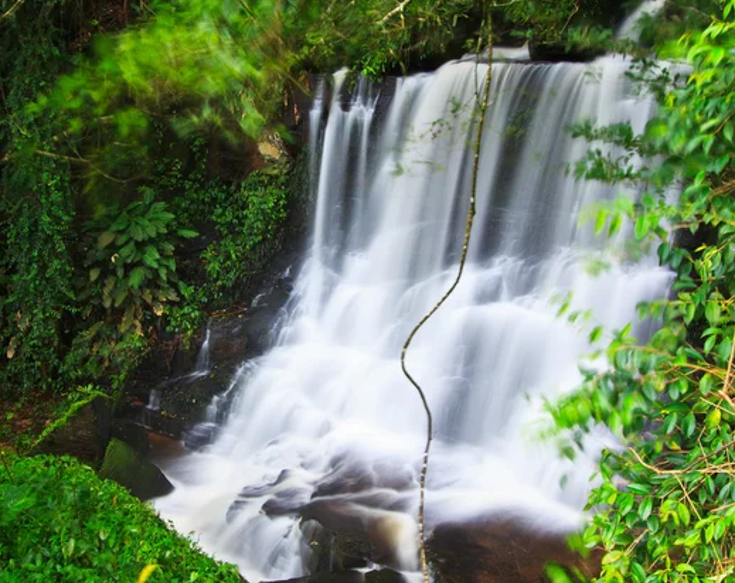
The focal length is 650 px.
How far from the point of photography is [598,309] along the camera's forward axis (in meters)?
6.73

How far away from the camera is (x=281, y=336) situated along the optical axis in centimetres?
868

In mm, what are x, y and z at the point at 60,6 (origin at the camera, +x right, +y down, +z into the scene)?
(-3837, -3561, 8141)

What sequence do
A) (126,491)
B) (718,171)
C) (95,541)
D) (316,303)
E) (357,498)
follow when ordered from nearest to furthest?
(718,171)
(95,541)
(126,491)
(357,498)
(316,303)

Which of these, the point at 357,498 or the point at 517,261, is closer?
the point at 357,498

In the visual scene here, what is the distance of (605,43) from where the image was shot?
4.73 metres

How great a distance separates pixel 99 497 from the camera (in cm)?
443

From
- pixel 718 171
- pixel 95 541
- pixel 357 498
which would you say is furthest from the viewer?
pixel 357 498

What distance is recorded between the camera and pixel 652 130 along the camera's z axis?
270cm

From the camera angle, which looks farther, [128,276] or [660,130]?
[128,276]

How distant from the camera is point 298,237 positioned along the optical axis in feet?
32.4

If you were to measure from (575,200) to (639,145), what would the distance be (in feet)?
12.9

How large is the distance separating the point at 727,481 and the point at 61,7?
8774 mm

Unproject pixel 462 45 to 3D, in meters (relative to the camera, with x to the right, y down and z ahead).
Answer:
(1.26, -3.27, 8.81)

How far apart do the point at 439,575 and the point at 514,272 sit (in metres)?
3.78

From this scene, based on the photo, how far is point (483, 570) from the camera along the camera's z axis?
5.02 m

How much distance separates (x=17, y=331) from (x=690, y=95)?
8939mm

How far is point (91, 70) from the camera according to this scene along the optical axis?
22.7ft

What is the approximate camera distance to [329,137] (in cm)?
949

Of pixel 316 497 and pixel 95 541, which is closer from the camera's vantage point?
pixel 95 541

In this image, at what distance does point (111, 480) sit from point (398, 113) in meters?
5.80

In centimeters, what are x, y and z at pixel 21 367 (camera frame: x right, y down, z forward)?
(-474, 104, 885)

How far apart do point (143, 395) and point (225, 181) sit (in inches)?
142
